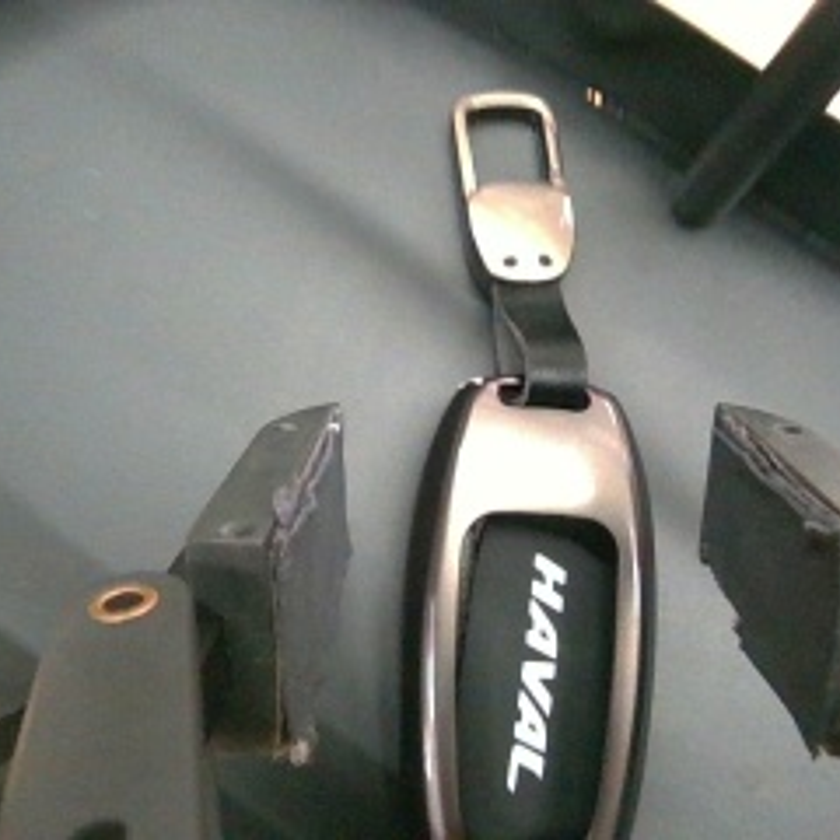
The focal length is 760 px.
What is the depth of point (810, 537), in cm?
7.6
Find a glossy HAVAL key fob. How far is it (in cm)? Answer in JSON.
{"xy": [530, 516], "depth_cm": 12.9}
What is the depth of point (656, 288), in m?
0.155
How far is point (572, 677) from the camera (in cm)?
12.2
